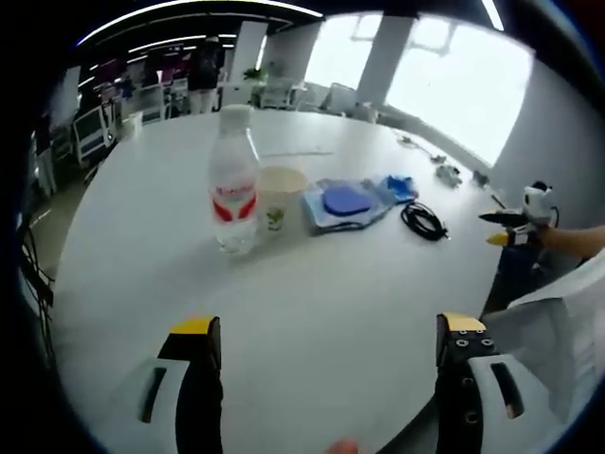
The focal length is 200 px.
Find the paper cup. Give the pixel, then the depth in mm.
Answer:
(279,198), 239 mm

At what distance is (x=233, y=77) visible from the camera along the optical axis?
3664 millimetres

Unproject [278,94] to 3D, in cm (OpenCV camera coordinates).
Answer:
(-69.3, -220.1, 256.7)

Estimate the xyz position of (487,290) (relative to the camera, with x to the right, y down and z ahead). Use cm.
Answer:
(36.0, 12.5, 31.3)

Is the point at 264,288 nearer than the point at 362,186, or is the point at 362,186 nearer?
the point at 264,288

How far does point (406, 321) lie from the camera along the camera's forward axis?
23.3cm

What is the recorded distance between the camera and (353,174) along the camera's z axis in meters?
0.51

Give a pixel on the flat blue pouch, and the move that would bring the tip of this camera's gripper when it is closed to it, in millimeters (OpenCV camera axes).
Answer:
(345, 201), offset (47, -109, 248)

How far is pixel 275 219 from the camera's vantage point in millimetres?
261

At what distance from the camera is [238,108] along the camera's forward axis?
13.5 cm

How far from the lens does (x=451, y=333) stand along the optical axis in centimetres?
7.6

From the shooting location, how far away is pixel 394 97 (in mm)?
2207

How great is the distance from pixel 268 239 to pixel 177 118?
870 mm

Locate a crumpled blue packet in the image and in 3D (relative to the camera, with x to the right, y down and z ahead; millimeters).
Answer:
(401, 187), at (209, -120, 492)

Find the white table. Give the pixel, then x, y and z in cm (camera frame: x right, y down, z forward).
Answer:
[312,285], at (-1.2, 6.4, 24.3)

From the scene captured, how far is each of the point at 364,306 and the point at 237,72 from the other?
19.483ft

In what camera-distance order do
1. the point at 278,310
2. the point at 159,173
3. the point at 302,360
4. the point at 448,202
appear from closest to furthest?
the point at 302,360
the point at 278,310
the point at 159,173
the point at 448,202

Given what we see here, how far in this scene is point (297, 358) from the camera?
0.17 meters

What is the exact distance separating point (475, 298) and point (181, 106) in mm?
3421

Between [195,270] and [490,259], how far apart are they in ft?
2.14

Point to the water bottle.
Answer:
[233,180]

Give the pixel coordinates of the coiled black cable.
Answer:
(423, 222)

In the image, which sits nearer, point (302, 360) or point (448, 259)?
point (302, 360)
